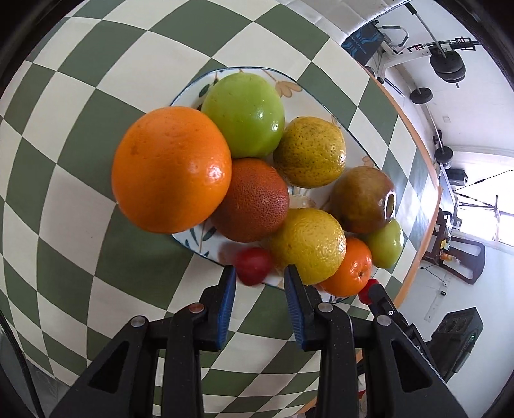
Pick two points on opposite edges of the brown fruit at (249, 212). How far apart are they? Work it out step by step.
Physical span ≈ 4.9 cm
Opposite edges: (238, 241), (268, 165)
Apparent span = √((268 − 238)² + (241 − 165)²) = 82 px
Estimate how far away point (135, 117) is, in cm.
12.0
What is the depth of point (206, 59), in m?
0.127
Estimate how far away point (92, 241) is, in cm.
12.4
